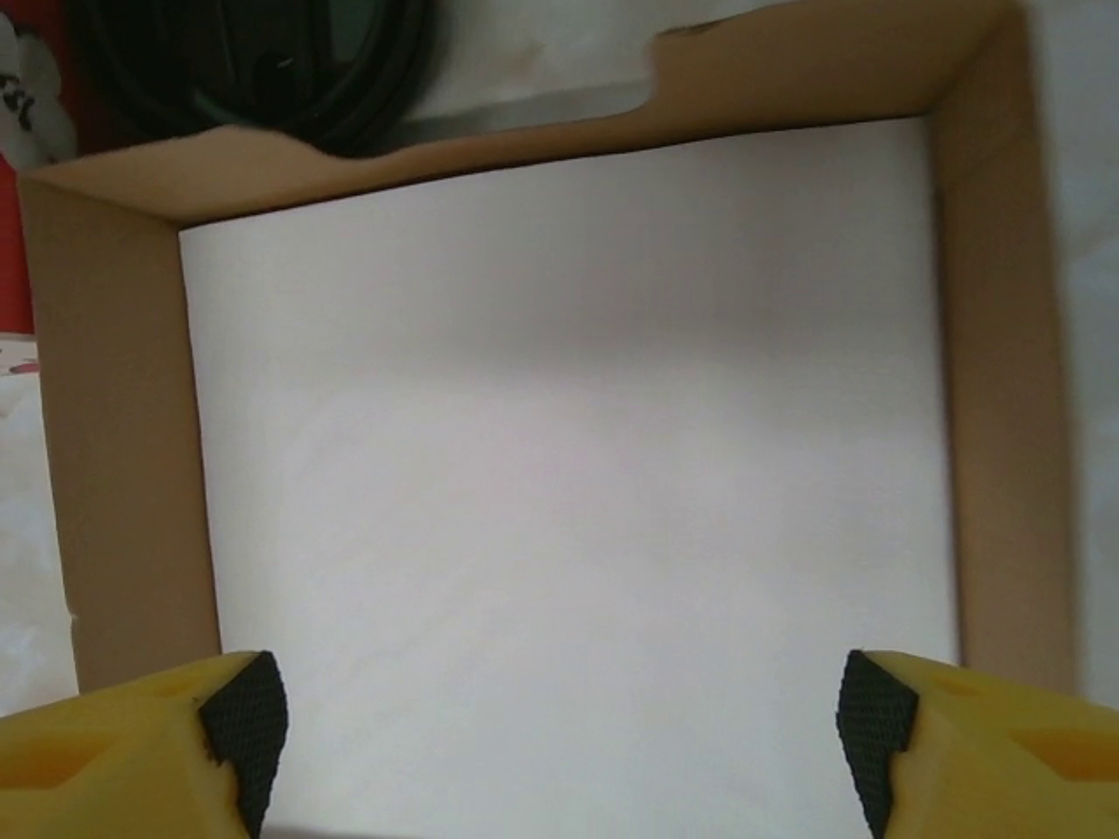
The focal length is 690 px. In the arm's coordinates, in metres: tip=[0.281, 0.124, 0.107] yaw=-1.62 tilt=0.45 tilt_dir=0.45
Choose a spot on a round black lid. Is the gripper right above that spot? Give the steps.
Round black lid: at (324, 79)
Going straight down, the gripper lands at: (641, 536)
Offset right in the image ~ -0.082 m
Offset up in the image ~ 0.123 m
Image right, in the arm's axes = (cos(yaw), sin(yaw)) = (cos(-1.62), sin(-1.62)) = (-0.049, -0.999)
Image up, in the arm's axes = (-sin(yaw), cos(yaw)) = (0.999, -0.049)
Move = offset right * image right + offset up * image up = -0.082 * (-0.049, -0.999) + 0.123 * (0.999, -0.049) = (0.127, 0.076) m
Target = tip + move = (0.281, 0.124) + (0.127, 0.076) = (0.408, 0.200) m
Length of the move = sqrt(0.127**2 + 0.076**2) = 0.148 m
Lined up (within 0.02 m)? 0.148 >= 0.02, so no
